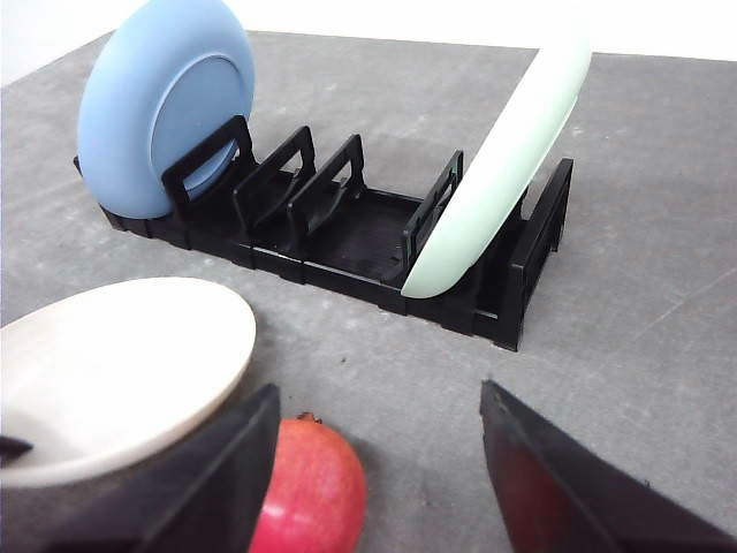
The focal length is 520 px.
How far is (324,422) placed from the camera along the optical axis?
1.090 ft

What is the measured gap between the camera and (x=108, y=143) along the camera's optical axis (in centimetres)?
36.7

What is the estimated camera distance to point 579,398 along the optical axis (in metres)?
0.323

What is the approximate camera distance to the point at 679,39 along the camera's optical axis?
60.4 cm

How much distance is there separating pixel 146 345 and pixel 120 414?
0.056 metres

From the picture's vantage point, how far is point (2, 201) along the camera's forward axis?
56.8 centimetres

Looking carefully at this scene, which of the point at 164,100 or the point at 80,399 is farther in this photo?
the point at 164,100

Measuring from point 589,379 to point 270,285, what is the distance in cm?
24.9

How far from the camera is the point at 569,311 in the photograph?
0.370 m

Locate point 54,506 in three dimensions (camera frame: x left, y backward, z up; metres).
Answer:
(0.195, -0.313, -0.139)

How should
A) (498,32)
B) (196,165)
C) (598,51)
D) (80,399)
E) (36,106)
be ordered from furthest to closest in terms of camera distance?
1. (36,106)
2. (498,32)
3. (598,51)
4. (196,165)
5. (80,399)

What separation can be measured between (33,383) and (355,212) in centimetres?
27.7

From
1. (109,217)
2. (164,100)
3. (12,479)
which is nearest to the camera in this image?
(12,479)

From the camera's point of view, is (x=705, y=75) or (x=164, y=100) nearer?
(x=164, y=100)

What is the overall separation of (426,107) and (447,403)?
1.279 ft

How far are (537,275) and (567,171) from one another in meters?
0.077

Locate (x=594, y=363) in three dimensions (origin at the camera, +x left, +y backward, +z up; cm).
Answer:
(-14.0, -33.8, -5.7)

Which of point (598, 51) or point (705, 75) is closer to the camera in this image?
point (705, 75)

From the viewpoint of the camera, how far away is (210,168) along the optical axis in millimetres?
485

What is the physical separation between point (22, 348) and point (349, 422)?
0.244m

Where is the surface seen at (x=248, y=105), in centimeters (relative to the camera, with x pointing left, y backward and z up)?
(12.1, -48.4, 15.7)

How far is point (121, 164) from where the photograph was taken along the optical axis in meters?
0.384

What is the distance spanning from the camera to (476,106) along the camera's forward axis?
1.948 feet
